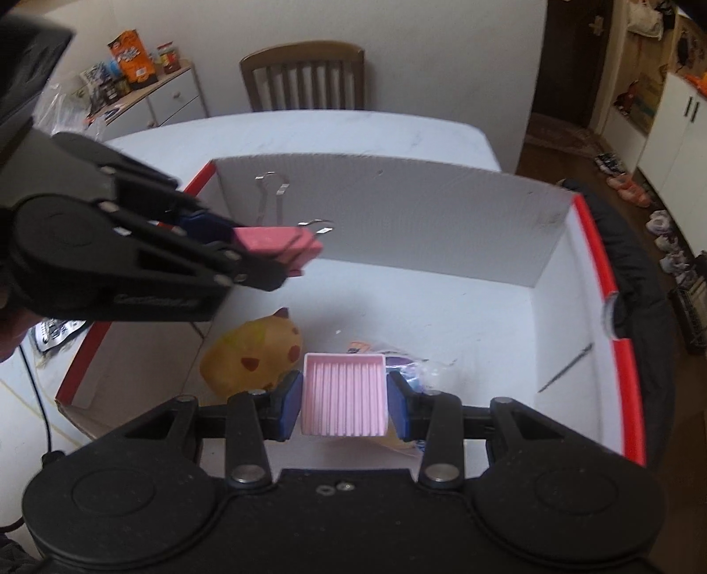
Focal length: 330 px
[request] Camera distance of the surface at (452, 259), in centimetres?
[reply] Approximately 26.1 cm.
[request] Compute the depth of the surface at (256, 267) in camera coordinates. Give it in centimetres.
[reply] Approximately 16.4 cm.
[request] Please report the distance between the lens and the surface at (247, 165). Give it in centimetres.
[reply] Approximately 22.6 cm.
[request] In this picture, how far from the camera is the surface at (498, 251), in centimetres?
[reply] Approximately 24.0 cm.
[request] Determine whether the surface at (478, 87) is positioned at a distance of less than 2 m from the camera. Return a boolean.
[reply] True
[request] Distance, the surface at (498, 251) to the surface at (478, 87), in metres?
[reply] Approximately 1.012 m.
